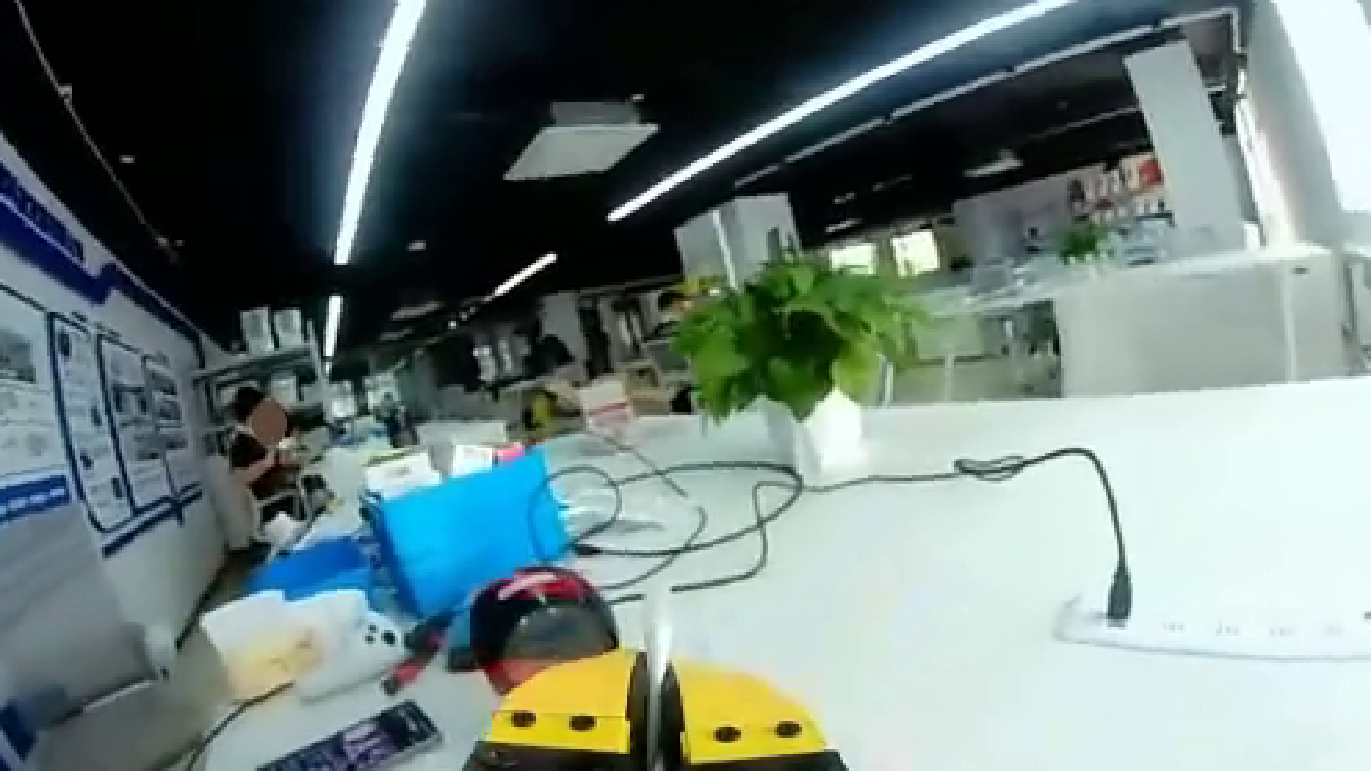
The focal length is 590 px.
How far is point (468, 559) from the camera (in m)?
0.624
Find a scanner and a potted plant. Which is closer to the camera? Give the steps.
Scanner: pixel (543, 614), depth ≈ 30.8 cm
Potted plant: pixel (800, 344), depth ≈ 75.3 cm
Depths: 30.8 < 75.3
Closer to the camera: scanner
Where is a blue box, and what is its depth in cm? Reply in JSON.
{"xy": [476, 523], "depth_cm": 63.9}
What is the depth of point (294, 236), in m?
4.221
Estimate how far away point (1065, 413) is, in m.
0.733
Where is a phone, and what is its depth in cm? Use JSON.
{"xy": [344, 758], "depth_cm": 31.8}
